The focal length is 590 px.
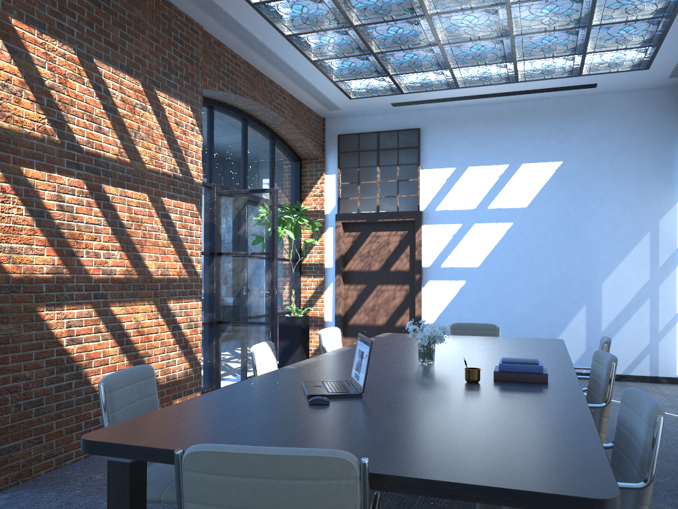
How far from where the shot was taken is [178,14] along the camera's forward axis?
5.67m

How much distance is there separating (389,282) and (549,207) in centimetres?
261

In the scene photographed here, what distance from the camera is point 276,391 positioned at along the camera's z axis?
9.92ft

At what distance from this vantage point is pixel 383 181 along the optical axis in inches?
360

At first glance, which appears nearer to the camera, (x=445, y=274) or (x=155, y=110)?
(x=155, y=110)

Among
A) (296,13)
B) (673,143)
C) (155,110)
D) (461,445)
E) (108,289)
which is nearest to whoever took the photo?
(461,445)

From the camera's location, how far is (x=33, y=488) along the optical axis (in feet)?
12.7

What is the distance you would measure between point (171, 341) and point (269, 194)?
7.38ft

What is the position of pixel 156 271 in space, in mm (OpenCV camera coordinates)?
(-1665, -60, 5356)

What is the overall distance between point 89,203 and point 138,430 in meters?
2.85

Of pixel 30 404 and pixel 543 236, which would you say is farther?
pixel 543 236

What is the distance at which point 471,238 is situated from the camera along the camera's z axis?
8761mm

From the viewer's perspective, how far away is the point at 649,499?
2.15m

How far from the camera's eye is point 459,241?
347 inches

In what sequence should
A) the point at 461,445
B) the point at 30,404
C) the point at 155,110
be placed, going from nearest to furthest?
1. the point at 461,445
2. the point at 30,404
3. the point at 155,110

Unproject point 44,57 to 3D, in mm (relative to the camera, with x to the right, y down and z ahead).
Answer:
(-2079, -1557, 4144)

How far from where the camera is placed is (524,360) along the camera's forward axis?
340 centimetres

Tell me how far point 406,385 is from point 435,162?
6293 millimetres

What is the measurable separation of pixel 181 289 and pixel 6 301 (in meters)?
1.98

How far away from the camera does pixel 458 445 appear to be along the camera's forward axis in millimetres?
2046

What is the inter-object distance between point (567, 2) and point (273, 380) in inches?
183

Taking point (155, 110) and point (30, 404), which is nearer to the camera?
point (30, 404)

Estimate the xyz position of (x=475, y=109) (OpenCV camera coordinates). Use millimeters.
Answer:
(2039, -2507, 8750)
